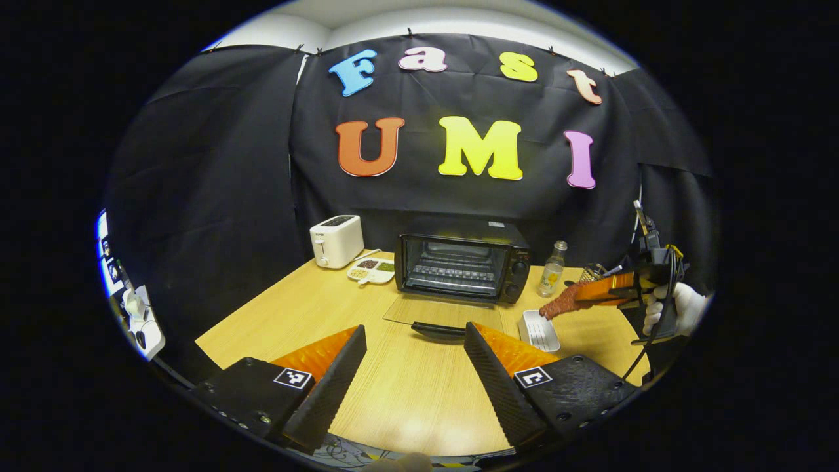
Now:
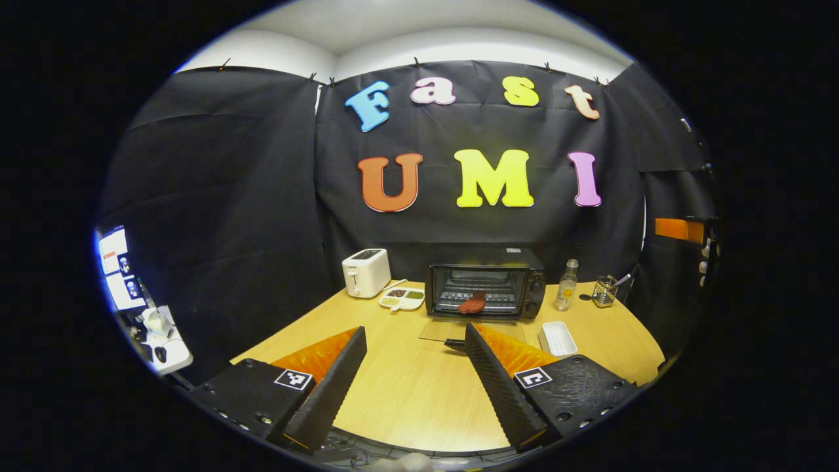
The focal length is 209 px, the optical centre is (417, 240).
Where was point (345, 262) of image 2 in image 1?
[313, 229]
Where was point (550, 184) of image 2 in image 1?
[542, 160]
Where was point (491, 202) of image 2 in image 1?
[476, 171]
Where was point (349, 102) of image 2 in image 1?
[333, 69]
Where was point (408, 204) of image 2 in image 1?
[385, 169]
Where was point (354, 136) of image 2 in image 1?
[334, 101]
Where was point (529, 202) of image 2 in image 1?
[518, 175]
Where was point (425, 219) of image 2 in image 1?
[403, 186]
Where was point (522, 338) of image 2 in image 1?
[500, 325]
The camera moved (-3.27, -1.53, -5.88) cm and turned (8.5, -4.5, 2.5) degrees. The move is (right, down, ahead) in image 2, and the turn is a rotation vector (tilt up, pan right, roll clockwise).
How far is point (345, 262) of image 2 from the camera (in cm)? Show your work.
Match in image 1: (313, 229)
Lens distortion: too large to triangulate
Depth by eye ≈ 70.2 cm
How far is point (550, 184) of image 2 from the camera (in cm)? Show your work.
Match in image 1: (542, 160)
Lens distortion: too large to triangulate
Depth by eye ≈ 72.0 cm
